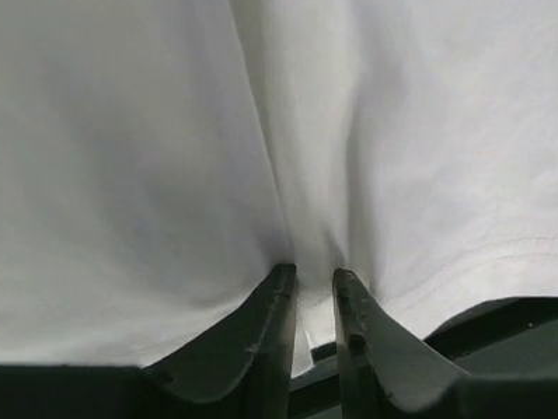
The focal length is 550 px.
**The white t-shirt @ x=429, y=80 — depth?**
roughly 122 mm

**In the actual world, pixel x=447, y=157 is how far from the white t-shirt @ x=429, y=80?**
roughly 23 mm

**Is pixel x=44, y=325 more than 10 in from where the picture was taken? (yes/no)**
no

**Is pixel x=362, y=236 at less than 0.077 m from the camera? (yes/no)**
no

